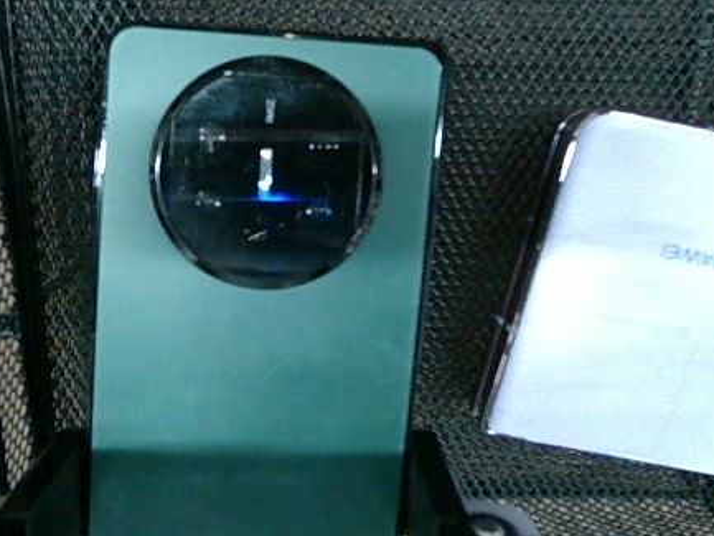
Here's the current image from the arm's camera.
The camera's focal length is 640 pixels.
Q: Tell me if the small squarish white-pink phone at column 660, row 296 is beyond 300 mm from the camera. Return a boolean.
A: false
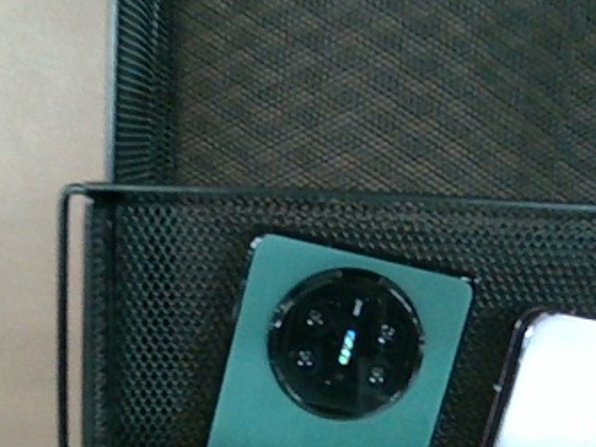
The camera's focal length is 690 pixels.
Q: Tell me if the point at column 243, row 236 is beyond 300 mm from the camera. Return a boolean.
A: false
